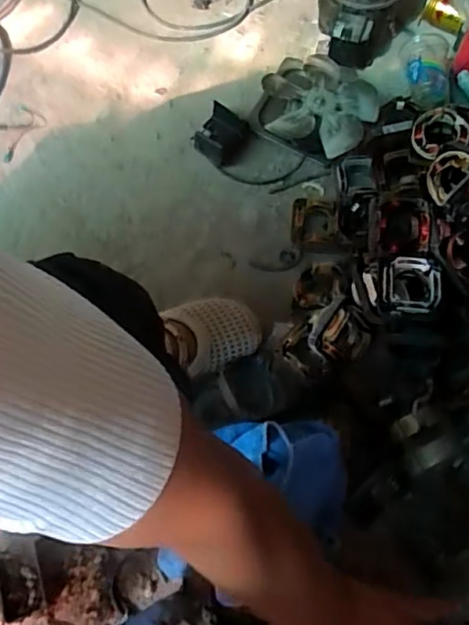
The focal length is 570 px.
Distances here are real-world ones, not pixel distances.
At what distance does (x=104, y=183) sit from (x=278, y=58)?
38.0 cm

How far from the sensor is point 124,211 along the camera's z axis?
0.89 metres

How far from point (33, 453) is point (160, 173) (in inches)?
28.36

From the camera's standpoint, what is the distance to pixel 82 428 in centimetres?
23.9

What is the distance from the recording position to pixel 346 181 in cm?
86.4

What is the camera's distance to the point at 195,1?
1.00 m

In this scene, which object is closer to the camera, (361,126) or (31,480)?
(31,480)

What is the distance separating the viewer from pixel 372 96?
0.86 metres

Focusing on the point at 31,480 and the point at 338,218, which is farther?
the point at 338,218

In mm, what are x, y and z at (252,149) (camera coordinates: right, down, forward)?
(31, -271, 899)

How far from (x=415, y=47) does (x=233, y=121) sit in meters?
0.34

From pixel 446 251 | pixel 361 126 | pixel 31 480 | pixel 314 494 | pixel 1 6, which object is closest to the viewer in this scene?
pixel 31 480

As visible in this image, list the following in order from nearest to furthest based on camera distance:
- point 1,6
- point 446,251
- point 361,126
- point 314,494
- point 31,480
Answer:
point 31,480 < point 314,494 < point 446,251 < point 361,126 < point 1,6

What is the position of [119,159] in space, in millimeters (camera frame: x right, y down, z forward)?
(-179, -248, 887)

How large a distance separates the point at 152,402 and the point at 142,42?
0.90m

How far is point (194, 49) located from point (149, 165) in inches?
10.22

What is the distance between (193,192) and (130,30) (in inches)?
14.61

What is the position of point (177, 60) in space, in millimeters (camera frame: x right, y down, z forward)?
(-101, -456, 977)

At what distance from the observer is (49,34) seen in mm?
1006

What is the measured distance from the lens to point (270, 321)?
0.81 m

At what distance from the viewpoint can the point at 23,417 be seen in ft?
0.69

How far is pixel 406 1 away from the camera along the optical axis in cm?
109.5

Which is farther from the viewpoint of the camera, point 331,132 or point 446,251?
point 331,132
